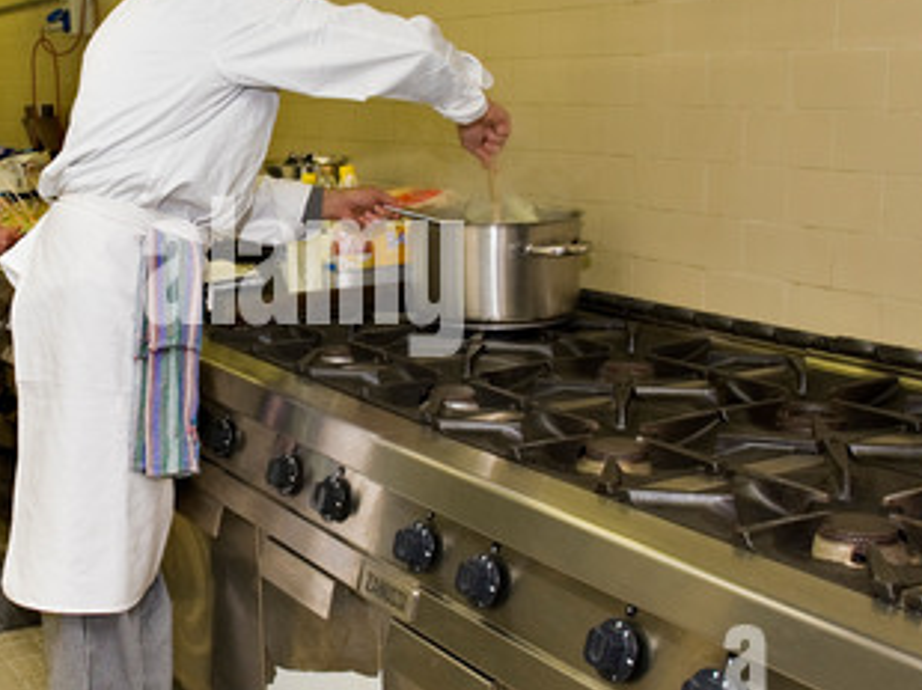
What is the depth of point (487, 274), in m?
2.639
